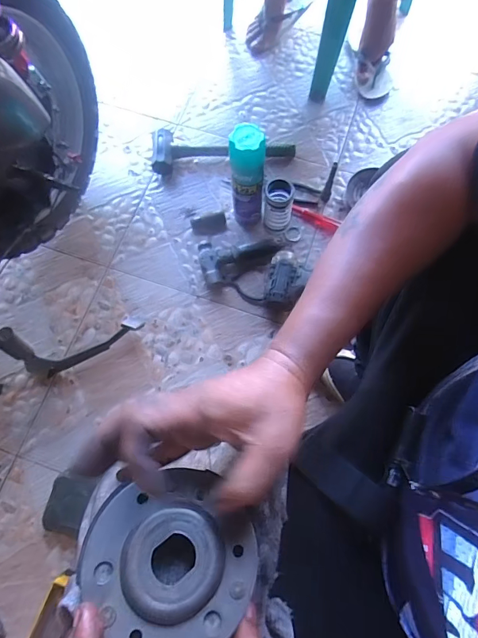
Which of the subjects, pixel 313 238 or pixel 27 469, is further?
pixel 313 238

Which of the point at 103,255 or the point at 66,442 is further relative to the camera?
the point at 103,255

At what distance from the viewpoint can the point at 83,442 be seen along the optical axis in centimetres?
75.6

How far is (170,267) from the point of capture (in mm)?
849

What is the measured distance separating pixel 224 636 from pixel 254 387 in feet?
0.494

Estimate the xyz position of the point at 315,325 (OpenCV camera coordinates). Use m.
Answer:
(0.058, 0.005, 0.290)

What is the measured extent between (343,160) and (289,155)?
0.134 m

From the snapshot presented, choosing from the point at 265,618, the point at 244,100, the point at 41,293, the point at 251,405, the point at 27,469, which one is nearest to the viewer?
the point at 251,405

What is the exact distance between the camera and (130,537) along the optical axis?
0.855ft

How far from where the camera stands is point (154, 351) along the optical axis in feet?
2.614

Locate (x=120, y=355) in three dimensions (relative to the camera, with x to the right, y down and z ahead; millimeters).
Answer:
(-240, 72, 800)

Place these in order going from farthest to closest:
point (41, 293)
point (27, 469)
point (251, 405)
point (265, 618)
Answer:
point (41, 293)
point (27, 469)
point (265, 618)
point (251, 405)

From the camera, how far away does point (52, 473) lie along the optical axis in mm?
742

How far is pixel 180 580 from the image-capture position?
0.249 metres

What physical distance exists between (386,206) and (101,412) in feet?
2.195

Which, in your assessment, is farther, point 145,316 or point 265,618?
point 145,316

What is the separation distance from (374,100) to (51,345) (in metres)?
0.966

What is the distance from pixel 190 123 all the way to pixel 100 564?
97.0cm

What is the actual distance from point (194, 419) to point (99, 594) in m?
0.119

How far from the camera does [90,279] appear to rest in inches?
33.24

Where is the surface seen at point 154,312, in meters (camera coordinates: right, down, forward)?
(-0.177, -0.016, 0.822)

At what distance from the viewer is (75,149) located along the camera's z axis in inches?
29.63

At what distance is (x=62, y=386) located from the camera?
0.783 m
